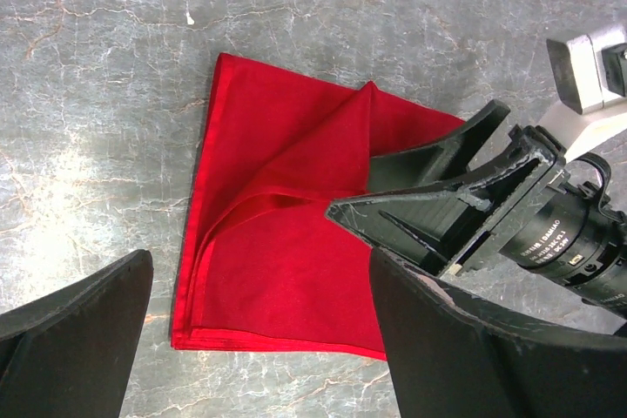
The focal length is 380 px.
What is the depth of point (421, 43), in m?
0.327
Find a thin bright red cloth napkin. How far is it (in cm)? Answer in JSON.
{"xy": [274, 287], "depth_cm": 32.1}
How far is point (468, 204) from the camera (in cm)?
20.8
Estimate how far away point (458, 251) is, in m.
0.215
